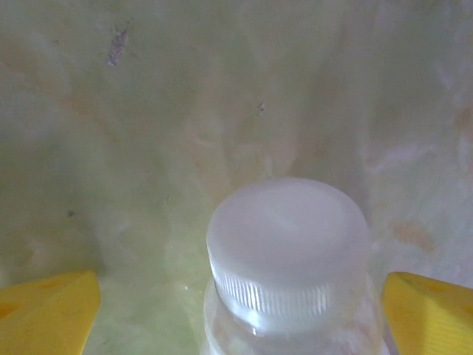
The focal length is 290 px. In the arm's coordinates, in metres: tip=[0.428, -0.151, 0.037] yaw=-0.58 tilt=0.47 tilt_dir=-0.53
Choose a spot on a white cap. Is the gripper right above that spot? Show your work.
White cap: pixel (288, 239)
Spot straight below the gripper: (239, 268)
Offset right in the image ≈ 0.005 m
Offset up in the image ≈ 0.023 m
Image right, in the arm's axes = (cos(yaw), sin(yaw)) = (cos(-0.58), sin(-0.58)) = (0.836, -0.548)
Image up, in the arm's axes = (-sin(yaw), cos(yaw)) = (0.548, 0.836)
Move = offset right × image right + offset up × image up = 0.005 × (0.836, -0.548) + 0.023 × (0.548, 0.836) = (0.017, 0.016) m
Goal = tip + move = (0.428, -0.151) + (0.017, 0.016) = (0.445, -0.135) m
Length of the move = √(0.017² + 0.016²) = 0.023 m
Lined up (within 0.02 m)? 0.023 ≥ 0.02, so no
